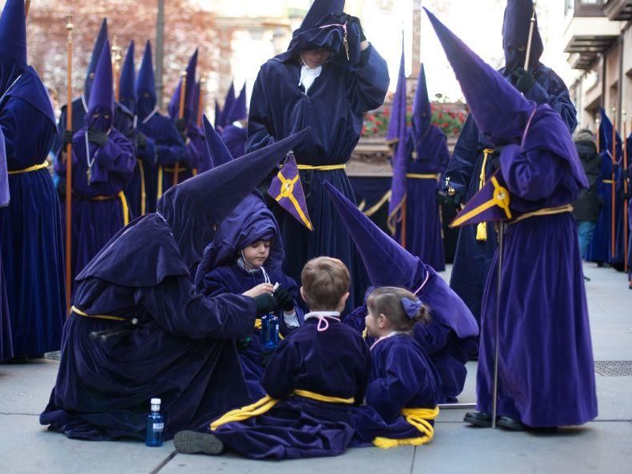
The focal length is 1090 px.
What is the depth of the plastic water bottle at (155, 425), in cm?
535.9
